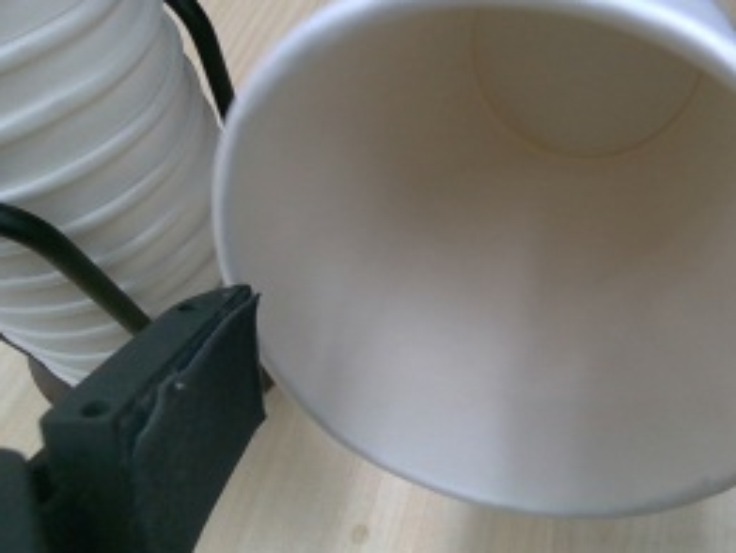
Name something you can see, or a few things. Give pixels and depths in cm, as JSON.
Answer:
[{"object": "cup", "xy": [540, 221], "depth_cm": 14.1}]

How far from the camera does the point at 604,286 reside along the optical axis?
0.123 metres

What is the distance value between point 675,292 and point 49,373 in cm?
21.8

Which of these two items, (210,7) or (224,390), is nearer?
(224,390)

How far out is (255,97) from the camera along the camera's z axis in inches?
2.85

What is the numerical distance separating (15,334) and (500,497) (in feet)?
0.502

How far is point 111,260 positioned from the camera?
16.2 centimetres

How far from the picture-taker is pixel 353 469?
22.3cm

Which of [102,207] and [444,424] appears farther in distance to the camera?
[102,207]

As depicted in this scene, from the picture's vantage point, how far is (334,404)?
0.100 meters

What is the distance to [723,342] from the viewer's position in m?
0.088

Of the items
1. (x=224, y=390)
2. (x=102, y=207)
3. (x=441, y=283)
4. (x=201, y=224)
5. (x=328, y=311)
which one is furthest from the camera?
(x=201, y=224)

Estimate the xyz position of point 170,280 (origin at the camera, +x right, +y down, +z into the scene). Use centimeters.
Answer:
(-5.5, 0.1, 18.2)

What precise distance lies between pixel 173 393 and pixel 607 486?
2.59 inches

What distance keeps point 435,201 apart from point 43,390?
0.182 metres

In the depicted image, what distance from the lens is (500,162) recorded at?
14.6 centimetres

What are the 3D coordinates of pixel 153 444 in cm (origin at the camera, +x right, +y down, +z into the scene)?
(-2.2, 1.7, 6.6)

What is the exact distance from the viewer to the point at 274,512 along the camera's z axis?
217 mm
